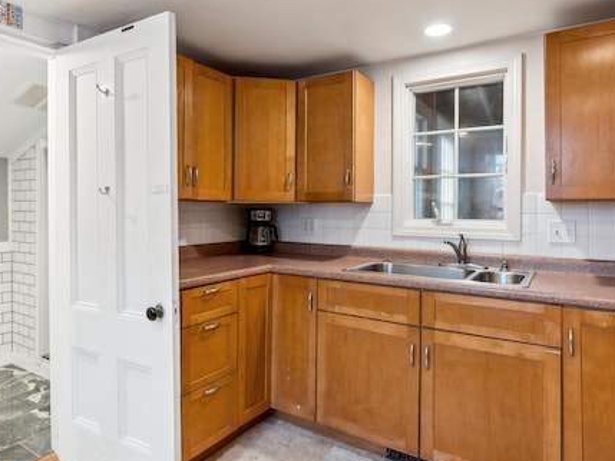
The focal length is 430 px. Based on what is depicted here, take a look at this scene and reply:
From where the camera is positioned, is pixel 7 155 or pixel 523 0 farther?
pixel 7 155

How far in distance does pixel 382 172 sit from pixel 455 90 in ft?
2.18

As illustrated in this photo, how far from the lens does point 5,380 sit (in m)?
3.12

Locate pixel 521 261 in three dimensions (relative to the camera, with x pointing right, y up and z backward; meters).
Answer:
(1.17, -0.17, -2.49)

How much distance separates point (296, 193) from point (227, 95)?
0.77 metres

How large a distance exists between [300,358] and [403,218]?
3.64 feet

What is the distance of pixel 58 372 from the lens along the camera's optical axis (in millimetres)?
2116

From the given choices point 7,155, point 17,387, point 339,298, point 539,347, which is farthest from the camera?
point 7,155

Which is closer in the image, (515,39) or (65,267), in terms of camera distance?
(65,267)

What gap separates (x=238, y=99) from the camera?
2732mm

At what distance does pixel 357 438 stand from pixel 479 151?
1800 mm

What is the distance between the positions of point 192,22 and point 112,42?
0.49 m

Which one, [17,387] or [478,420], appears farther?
[17,387]

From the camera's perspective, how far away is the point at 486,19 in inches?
86.3

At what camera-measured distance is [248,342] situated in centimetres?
237

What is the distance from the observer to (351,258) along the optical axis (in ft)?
9.67

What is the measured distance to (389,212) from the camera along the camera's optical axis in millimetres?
2903

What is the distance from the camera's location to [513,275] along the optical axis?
239cm

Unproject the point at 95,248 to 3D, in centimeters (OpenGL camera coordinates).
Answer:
(-97, -8, -191)

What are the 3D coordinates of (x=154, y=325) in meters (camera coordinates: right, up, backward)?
(-0.63, -0.39, -1.75)

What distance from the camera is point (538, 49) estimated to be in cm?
242

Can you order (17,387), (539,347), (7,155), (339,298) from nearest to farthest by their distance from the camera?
(539,347) < (339,298) < (17,387) < (7,155)

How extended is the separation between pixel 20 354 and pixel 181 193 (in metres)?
2.40
